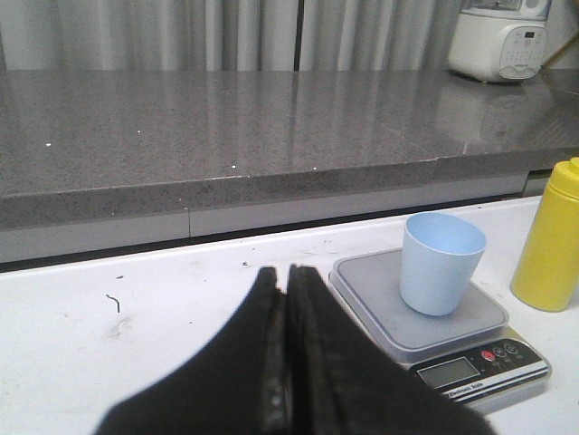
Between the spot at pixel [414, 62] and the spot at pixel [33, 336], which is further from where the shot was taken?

spot at pixel [414, 62]

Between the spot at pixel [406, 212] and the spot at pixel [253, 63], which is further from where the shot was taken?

spot at pixel [253, 63]

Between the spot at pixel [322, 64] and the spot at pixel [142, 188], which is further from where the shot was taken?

spot at pixel [322, 64]

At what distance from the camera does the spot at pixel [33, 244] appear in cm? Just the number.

52.3

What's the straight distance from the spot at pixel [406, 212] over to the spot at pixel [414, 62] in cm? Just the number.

76.8

